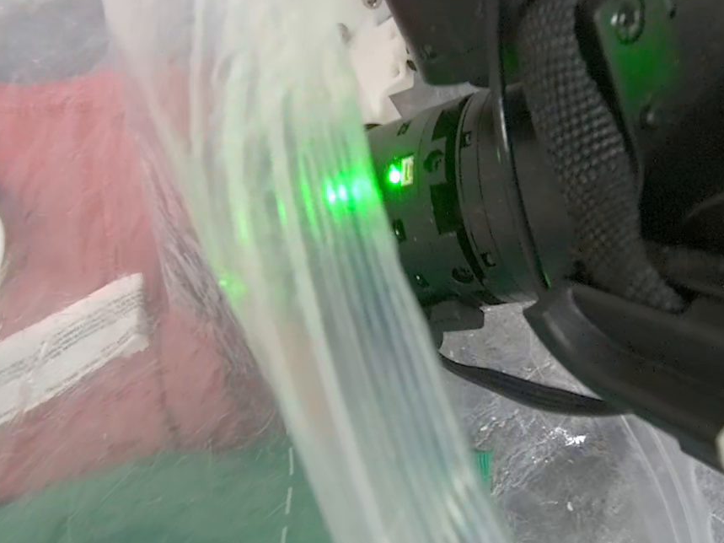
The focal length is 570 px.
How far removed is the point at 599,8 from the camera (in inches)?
3.14

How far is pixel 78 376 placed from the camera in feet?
0.835

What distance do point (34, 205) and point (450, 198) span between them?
0.762 feet

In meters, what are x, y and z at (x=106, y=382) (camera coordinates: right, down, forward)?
(-0.102, 0.043, 0.252)

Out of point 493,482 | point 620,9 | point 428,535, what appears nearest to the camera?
point 620,9

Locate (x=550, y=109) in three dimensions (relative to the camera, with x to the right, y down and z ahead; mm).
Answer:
(31, -25, 88)

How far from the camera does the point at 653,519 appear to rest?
20.8 centimetres

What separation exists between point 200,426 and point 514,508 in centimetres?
12.9

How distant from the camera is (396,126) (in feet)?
0.492

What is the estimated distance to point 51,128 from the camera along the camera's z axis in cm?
31.2

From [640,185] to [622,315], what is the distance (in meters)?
0.020

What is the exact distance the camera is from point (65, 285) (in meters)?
0.271

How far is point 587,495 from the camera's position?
214mm

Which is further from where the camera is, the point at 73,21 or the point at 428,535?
the point at 73,21

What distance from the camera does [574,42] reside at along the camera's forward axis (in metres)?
0.084

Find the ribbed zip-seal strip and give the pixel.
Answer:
(402,480)

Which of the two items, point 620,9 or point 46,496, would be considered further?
point 46,496

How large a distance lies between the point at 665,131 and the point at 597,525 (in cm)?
17.4
